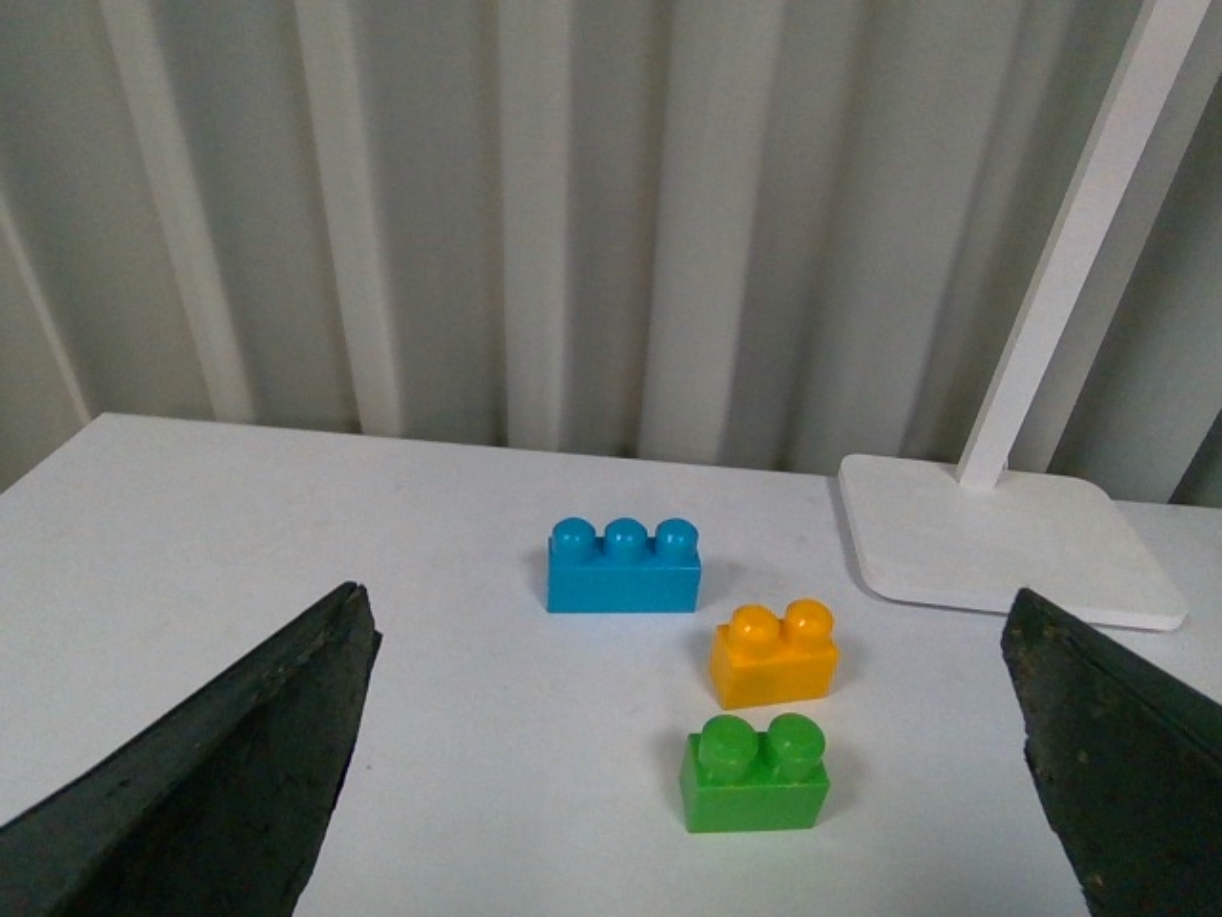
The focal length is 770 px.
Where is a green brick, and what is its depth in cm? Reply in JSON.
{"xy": [745, 778], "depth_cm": 35.7}
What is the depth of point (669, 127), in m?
0.564
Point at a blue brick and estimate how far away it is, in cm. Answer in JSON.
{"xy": [621, 572], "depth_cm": 47.9}
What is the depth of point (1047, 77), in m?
0.543
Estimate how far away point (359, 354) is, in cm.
67.1
